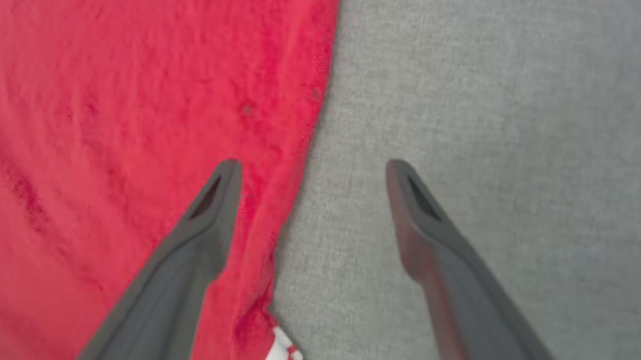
Roughly how far is pixel (419, 343) from pixel (372, 75) in the actual scene?
(A) 4 centimeters
(B) 13 centimeters
(C) 7 centimeters
B
What's the depth of pixel (418, 332) in this frame?
(A) 31 centimeters
(B) 18 centimeters
B
If you measured from the camera, how much farther would pixel (372, 75) be than pixel (176, 272)?
(A) 12 centimeters
(B) 19 centimeters
A
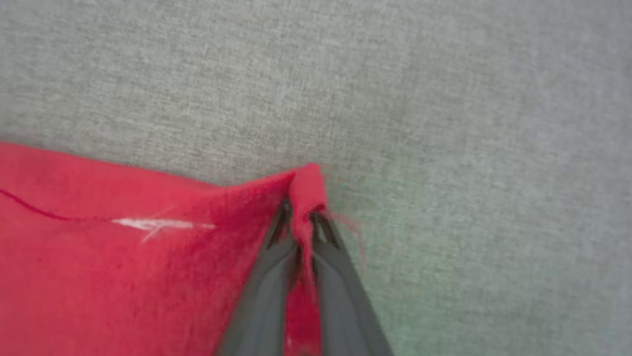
Roughly how far is pixel (98, 62) from pixel (122, 247) in the actual scene?
(A) 1 centimeter
(B) 3 centimeters
(C) 6 centimeters
(D) 2 centimeters
C
What's the depth of pixel (564, 107) in this frame?
(A) 5 centimeters
(B) 8 centimeters
(C) 11 centimeters
C
If you measured from the camera, how much farther would pixel (605, 72) be than pixel (122, 247) (cm)? No need to be exact.
4 centimeters
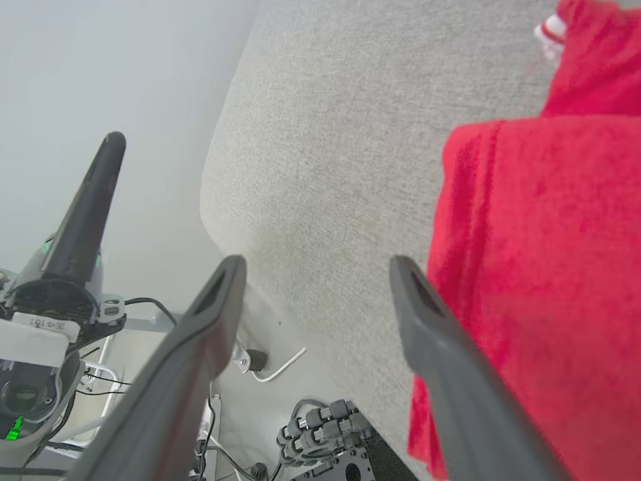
Roughly how far is pixel (615, 211) from pixel (558, 125) in the actual scene?
(A) 6 centimeters
(B) 3 centimeters
B
What's the depth of pixel (13, 320) in this frame?
(A) 28 centimeters
(B) 44 centimeters
(C) 18 centimeters
(D) 70 centimeters
C
